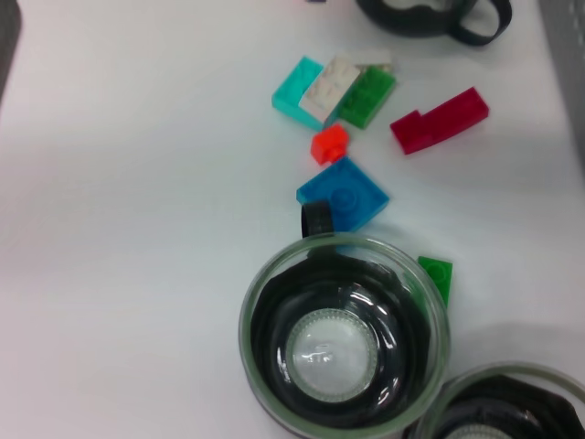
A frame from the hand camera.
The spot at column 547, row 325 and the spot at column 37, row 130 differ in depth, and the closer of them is the spot at column 547, row 325.
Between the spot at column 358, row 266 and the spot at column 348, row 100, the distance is 9.9 centimetres.
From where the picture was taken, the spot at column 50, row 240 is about 26.5 centimetres away.
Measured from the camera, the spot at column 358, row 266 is 23.3 centimetres away.
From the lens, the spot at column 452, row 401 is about 21.3 centimetres away.
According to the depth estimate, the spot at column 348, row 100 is 28.8 centimetres from the camera.
